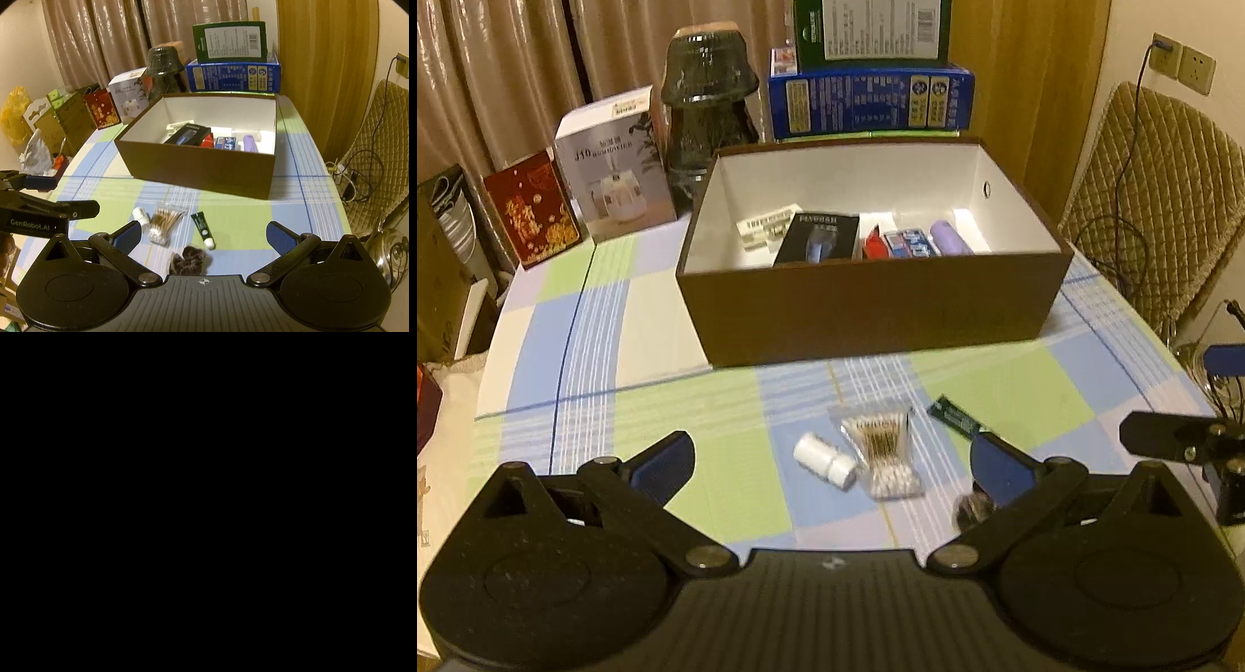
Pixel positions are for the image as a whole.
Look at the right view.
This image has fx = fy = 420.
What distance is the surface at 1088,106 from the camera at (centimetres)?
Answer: ~79.8 centimetres
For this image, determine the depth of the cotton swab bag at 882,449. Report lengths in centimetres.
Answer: ~30.5 centimetres
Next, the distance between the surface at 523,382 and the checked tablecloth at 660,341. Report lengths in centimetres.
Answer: ~17.7 centimetres
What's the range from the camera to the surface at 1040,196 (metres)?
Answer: ~0.978 metres
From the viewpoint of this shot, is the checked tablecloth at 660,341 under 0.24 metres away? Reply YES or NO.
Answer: NO
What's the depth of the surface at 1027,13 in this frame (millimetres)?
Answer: ~588 millimetres
